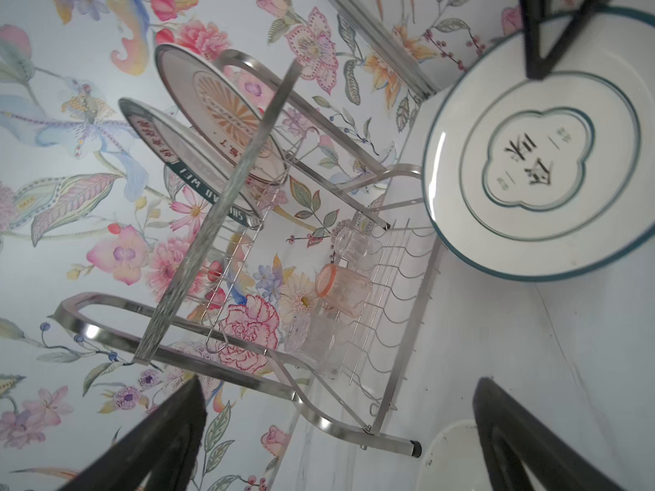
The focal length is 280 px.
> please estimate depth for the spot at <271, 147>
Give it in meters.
0.322 meters
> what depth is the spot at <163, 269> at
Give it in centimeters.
54.4 centimeters
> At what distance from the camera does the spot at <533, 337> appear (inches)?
11.3 inches
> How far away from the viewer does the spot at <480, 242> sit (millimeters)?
262 millimeters
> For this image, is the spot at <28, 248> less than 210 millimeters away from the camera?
No
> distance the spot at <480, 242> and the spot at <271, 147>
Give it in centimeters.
24.5 centimeters
